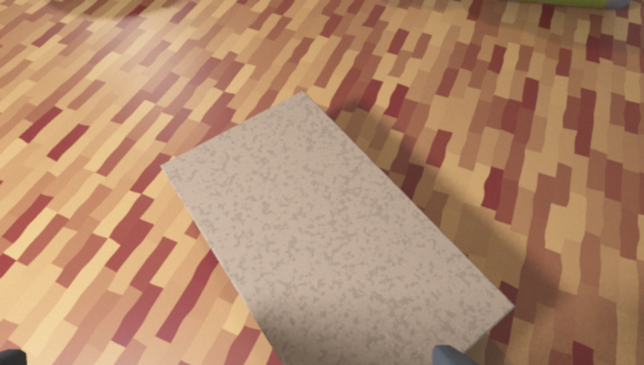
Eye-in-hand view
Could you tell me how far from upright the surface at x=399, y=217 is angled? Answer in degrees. 90
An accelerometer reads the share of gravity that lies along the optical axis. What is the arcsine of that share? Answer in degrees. 58
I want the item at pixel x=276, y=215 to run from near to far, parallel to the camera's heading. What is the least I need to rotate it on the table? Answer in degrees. 35
